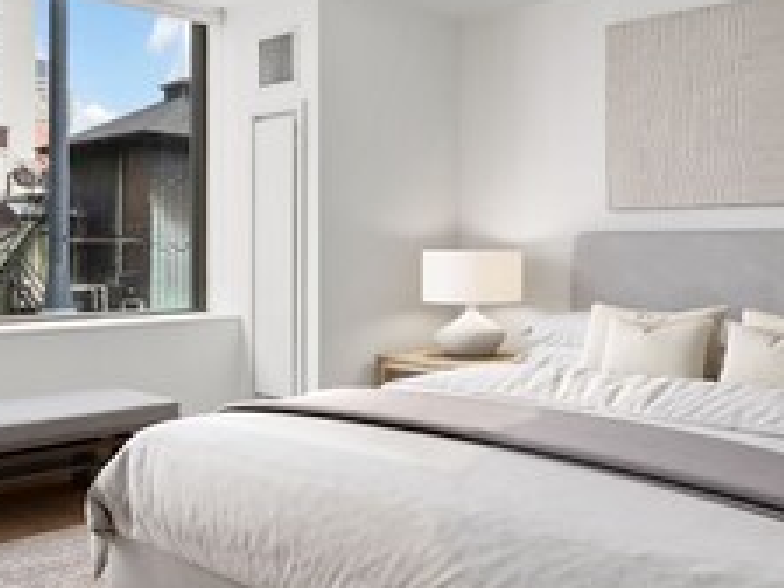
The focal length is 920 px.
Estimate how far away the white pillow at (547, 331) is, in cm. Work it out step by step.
Endpoints: (515, 329), (587, 331)
Real span: about 32.6 cm
Apparent span = sqrt((587 - 515)^2 + (331 - 329)^2) = 72 px
Depth = focal length * real span / apparent span = 920 * 32.6 / 72 = 416.6 cm
